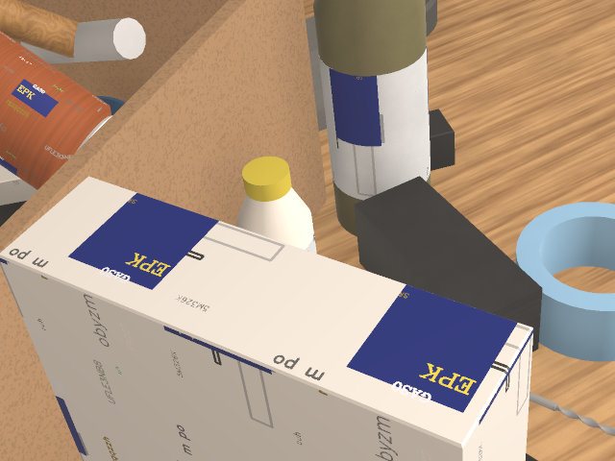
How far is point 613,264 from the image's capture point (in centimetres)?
71.9

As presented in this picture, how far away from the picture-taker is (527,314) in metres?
0.645

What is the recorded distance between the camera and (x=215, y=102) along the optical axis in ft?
2.031

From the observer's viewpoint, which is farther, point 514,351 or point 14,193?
point 14,193

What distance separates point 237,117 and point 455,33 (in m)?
0.412

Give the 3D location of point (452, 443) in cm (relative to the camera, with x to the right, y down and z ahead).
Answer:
(4.3, 6.3, 29.4)

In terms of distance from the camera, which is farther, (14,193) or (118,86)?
(118,86)

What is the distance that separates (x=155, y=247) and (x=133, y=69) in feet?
1.500

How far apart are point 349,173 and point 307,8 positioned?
37.7cm

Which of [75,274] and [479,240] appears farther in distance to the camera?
[479,240]

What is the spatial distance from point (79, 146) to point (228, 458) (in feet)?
0.855

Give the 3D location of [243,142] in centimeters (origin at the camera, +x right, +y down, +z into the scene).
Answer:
(-4.2, -5.8, 66.4)

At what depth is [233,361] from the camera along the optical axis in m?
0.333

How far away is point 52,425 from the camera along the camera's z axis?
0.536m

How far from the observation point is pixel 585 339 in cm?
65.0

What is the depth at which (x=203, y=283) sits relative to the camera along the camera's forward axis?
35.6cm

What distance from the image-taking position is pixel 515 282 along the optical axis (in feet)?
2.109
